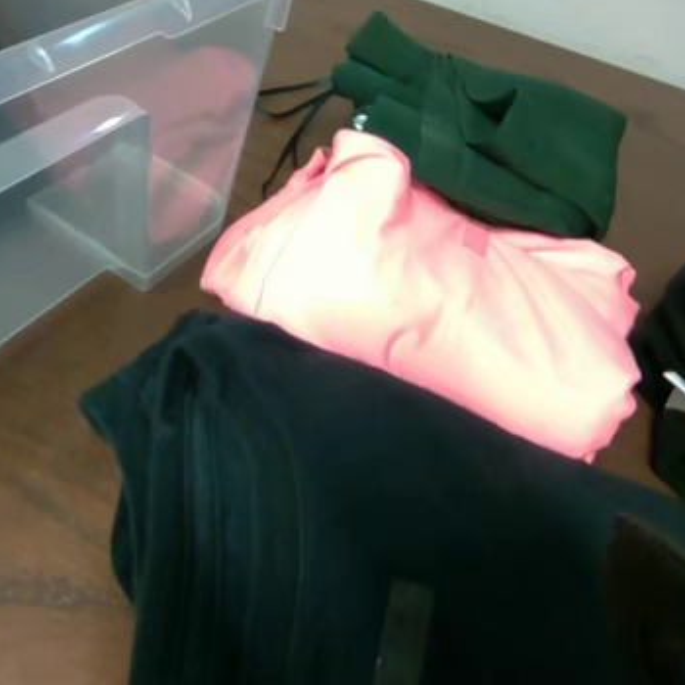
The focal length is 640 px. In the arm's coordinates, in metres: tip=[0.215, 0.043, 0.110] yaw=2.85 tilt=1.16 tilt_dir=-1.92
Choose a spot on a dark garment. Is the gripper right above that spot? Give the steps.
Dark garment: pixel (325, 498)
Where the gripper would land: below the image
Offset right in the image ~ 0.020 m
Offset up in the image ~ 0.047 m
Image right, in the arm's axes = (cos(yaw), sin(yaw)) = (cos(2.85), sin(2.85)) = (-0.958, 0.287)
Image up, in the arm's axes = (-sin(yaw), cos(yaw)) = (-0.287, -0.958)
Move = offset right * image right + offset up * image up = 0.020 * (-0.958, 0.287) + 0.047 * (-0.287, -0.958) = (-0.033, -0.039) m
New position = tip + move = (0.215, 0.043) + (-0.033, -0.039) = (0.182, 0.004) m
Length of the move = sqrt((-0.033)**2 + (-0.039)**2) = 0.051 m
Lined up (within 0.02 m)? 0.051 >= 0.02, so no
